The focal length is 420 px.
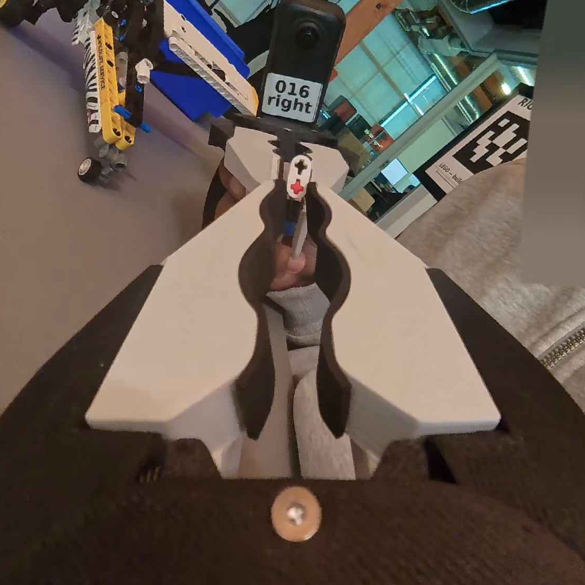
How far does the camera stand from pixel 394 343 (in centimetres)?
7.9

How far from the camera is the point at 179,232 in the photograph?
0.998 ft

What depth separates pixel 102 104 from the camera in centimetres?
24.2

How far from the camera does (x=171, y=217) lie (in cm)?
30.9

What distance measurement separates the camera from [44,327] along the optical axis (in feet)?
0.555

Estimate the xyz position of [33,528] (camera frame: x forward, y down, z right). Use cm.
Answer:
(5.8, 2.8, -3.2)

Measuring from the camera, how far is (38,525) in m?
0.058

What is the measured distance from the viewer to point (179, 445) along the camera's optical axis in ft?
0.214

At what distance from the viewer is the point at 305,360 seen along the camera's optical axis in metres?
0.319

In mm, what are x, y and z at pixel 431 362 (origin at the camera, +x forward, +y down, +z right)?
(76, 11, 25)

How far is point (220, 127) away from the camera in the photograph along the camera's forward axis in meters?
0.218
